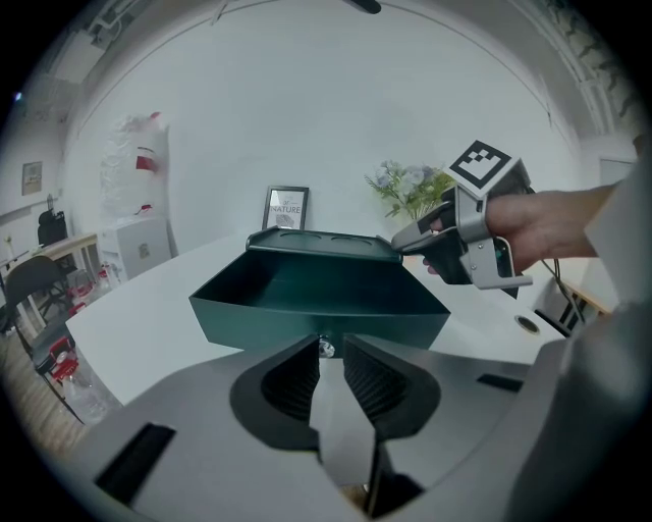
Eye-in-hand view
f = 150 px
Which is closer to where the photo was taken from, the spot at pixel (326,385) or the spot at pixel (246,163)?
The spot at pixel (326,385).

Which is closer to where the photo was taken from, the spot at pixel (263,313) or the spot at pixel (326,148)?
The spot at pixel (263,313).

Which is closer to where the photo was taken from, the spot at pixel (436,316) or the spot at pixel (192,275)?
The spot at pixel (436,316).

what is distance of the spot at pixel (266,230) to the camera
10.9 inches.

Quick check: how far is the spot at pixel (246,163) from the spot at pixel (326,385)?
26.9 inches.

